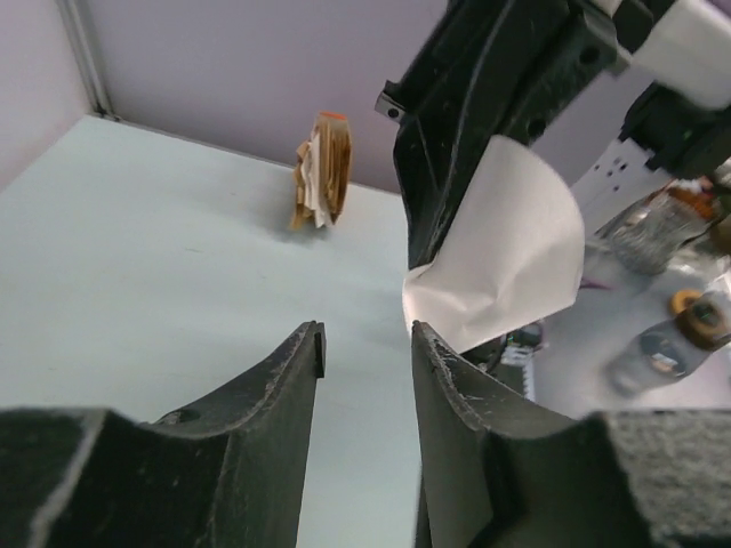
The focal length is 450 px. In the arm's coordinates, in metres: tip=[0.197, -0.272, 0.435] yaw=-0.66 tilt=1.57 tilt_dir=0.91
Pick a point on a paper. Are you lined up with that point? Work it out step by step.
Paper: at (506, 268)
Spot straight below the gripper: (298, 542)
Gap right in the picture ≈ 0.061 m
Gap up in the picture ≈ 0.039 m
Picture right, in the arm's axes = (cos(yaw), sin(yaw)) = (cos(-0.66), sin(-0.66)) = (0.790, -0.613)
Picture up, in the arm's axes = (-sin(yaw), cos(yaw)) = (0.613, 0.790)
Move = gap right × picture right + gap up × picture up = 0.061 × (0.790, -0.613) + 0.039 × (0.613, 0.790) = (0.072, -0.007) m
Goal = tip + move = (0.197, -0.272) + (0.072, -0.007) = (0.269, -0.279) m
Distance to move = √(0.072² + (-0.007)²) = 0.072 m
Lined up (within 0.02 m)? 0.072 ≥ 0.02, so no
